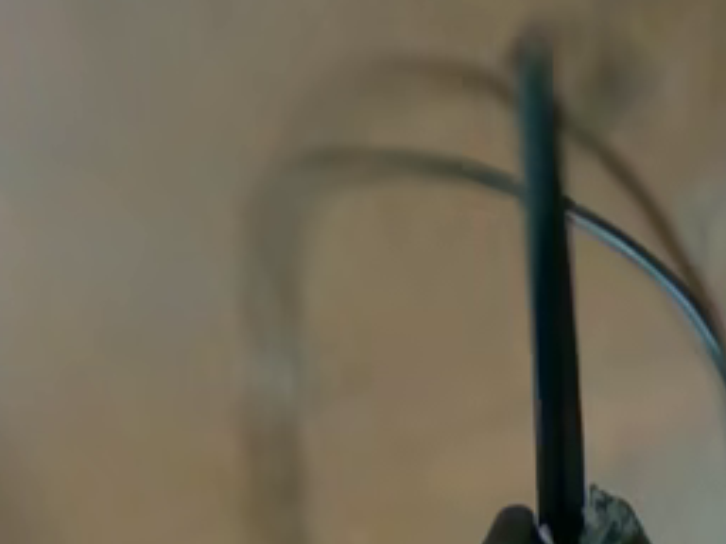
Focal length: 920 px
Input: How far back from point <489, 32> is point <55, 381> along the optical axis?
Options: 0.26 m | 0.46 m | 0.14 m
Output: 0.14 m
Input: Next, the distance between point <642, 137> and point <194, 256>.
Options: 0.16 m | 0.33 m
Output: 0.16 m
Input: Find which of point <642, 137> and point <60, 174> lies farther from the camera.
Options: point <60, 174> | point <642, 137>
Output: point <60, 174>
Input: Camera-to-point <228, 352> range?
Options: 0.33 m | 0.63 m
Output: 0.33 m
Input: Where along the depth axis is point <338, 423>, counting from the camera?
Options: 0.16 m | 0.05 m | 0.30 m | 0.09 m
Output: 0.30 m
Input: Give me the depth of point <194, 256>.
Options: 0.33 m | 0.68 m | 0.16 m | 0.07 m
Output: 0.33 m
